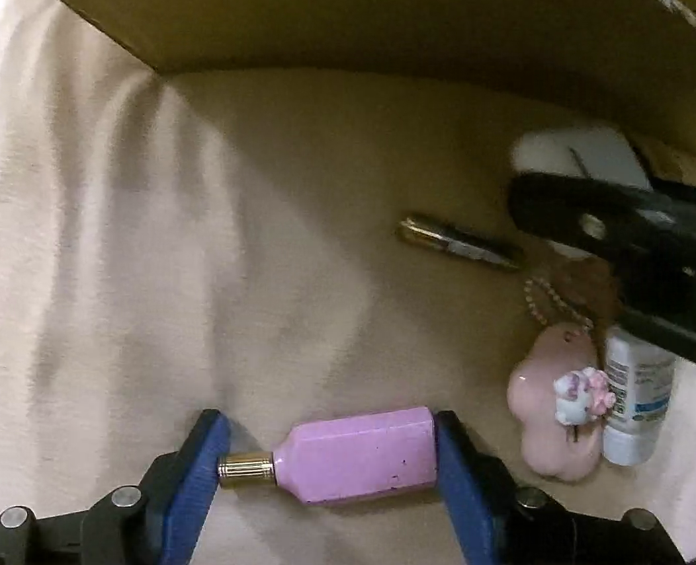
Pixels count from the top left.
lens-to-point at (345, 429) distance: 4.0 inches.
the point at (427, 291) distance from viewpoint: 4.9 inches.
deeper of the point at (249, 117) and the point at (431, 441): The point at (249, 117).
